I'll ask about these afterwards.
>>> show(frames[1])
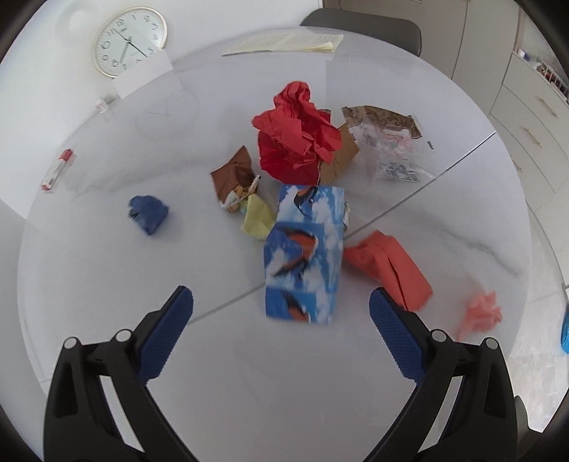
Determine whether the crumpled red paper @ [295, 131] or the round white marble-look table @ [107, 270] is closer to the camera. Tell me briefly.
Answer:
It looks like the crumpled red paper is nearer.
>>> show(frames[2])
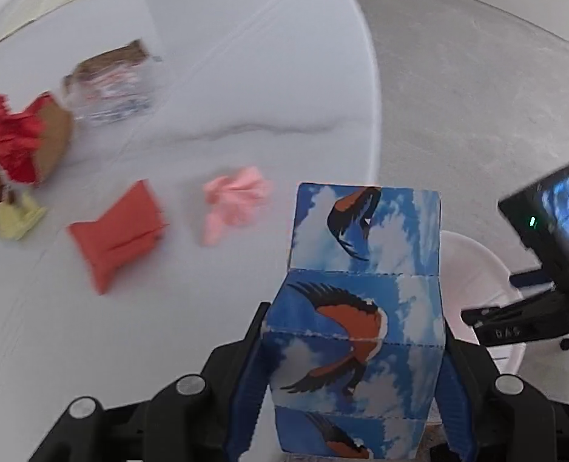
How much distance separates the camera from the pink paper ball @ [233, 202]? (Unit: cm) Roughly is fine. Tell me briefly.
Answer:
That's 24 centimetres.
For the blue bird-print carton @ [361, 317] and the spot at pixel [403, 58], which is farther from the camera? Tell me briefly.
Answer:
My answer is the spot at pixel [403, 58].
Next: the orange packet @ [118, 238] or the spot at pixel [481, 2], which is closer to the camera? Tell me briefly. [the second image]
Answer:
Closer: the orange packet @ [118, 238]
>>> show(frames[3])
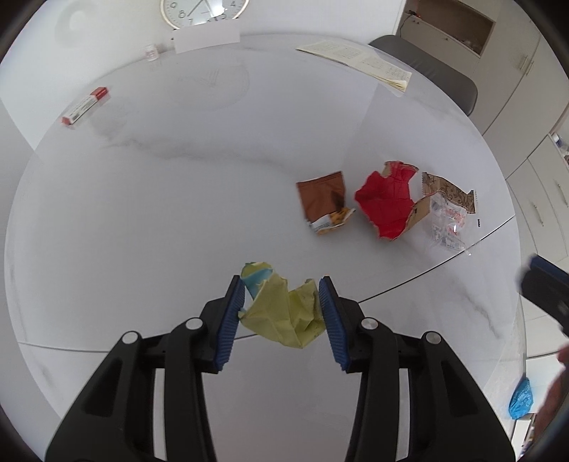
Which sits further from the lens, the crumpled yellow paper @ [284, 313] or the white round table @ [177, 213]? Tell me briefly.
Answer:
The white round table is further.
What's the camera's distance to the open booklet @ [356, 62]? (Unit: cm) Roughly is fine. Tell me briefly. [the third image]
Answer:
Somewhere near 42 centimetres.
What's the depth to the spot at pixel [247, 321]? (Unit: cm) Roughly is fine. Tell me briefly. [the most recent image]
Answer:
Maybe 10 centimetres.
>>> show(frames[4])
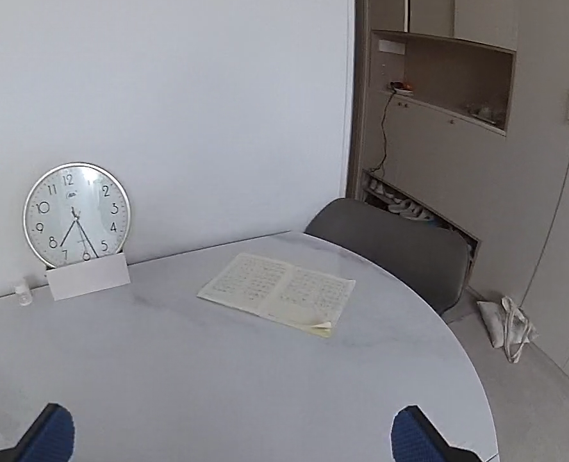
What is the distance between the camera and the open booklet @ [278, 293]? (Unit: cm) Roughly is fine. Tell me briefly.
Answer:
Its depth is about 86 centimetres.
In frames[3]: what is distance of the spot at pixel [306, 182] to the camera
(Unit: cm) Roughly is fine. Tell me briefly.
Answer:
Maybe 24 centimetres.
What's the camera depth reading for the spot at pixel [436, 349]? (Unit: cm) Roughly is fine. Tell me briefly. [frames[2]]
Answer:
I'd estimate 9 centimetres.
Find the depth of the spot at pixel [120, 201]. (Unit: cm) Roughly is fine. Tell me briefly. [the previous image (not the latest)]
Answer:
Looks like 22 centimetres.
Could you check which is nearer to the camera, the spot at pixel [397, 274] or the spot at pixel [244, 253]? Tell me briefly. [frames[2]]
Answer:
That would be the spot at pixel [397, 274].
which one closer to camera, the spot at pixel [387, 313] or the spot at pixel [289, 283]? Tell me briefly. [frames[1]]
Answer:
The spot at pixel [387, 313] is closer.
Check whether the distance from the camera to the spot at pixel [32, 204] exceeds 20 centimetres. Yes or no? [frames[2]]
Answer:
Yes
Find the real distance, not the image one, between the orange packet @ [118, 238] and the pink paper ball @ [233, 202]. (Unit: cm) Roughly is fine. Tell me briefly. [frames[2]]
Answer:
Approximately 9 centimetres.
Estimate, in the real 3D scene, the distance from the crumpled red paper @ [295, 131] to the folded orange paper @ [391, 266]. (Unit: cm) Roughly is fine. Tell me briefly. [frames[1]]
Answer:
roughly 11 centimetres
